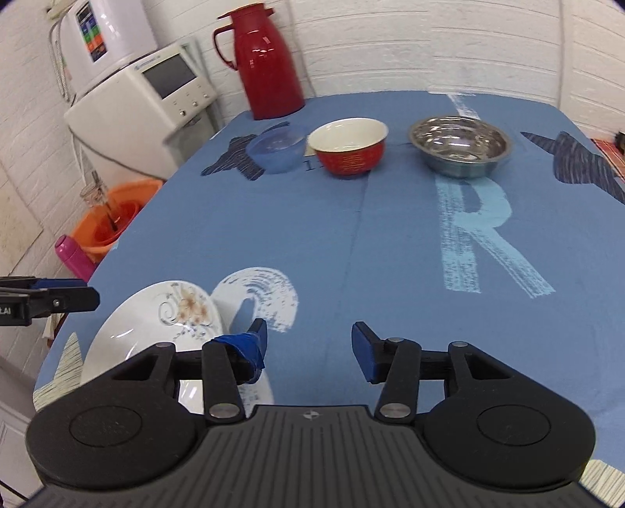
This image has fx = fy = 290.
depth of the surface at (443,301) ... 23.6 cm
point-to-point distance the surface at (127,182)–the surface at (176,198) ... 48.1 cm
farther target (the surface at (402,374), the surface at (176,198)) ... the surface at (176,198)
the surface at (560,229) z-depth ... 24.6 cm
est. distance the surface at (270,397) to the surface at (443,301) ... 16.9 cm
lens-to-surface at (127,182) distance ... 78.0 cm
